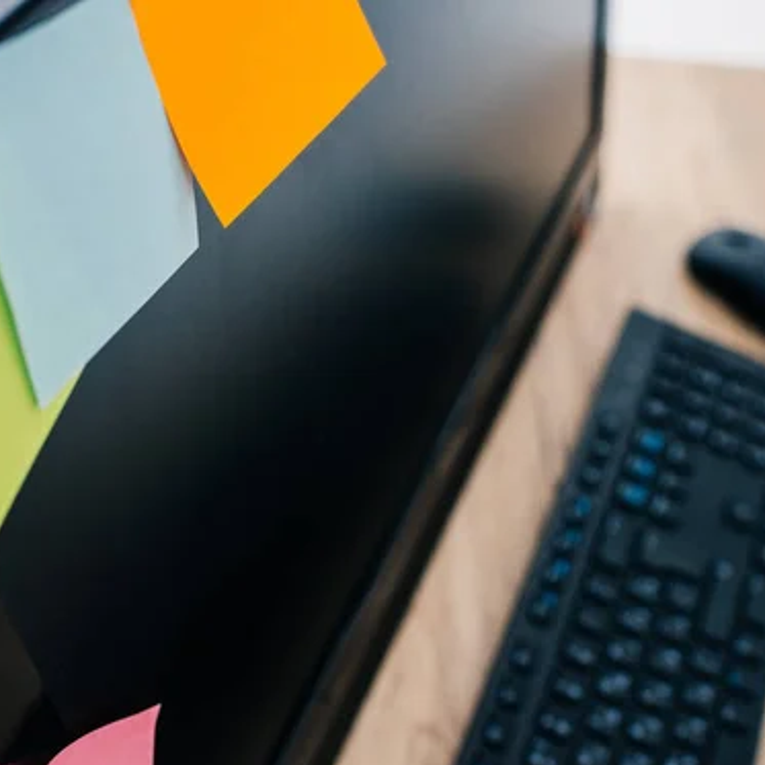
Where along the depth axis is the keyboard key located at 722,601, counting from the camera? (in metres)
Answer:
0.852 metres
